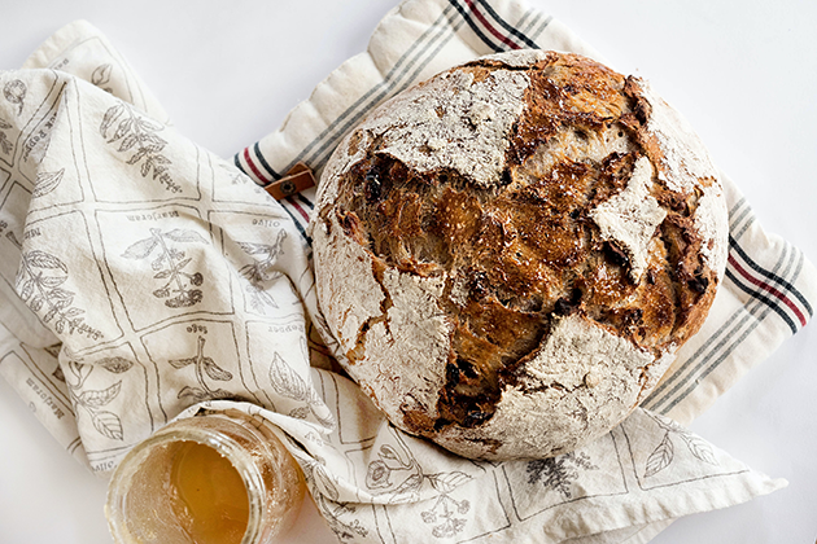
Report the point-to-point distance between the surface at column 643, row 310 and the round bread loaf near column 518, row 253. (in cm) Answer: 7.6 cm
How far into the scene is the round bread loaf near column 518, row 253, counting from the camera in cm? Answer: 44.4 cm
If I drew a straight line from the surface at column 438, row 204 to the surface at column 193, row 299, how long would it be in cm? Answer: 17.8 cm
The surface at column 643, row 310 is how far from the camera in cm? Answer: 45.2 cm
Compute the depth of the surface at column 448, row 466 in camera coordinates. (in cm) Answer: 51.6 cm
Depth comparison between the surface at column 438, row 204 and the surface at column 193, row 299: which is farther? Answer: the surface at column 193, row 299
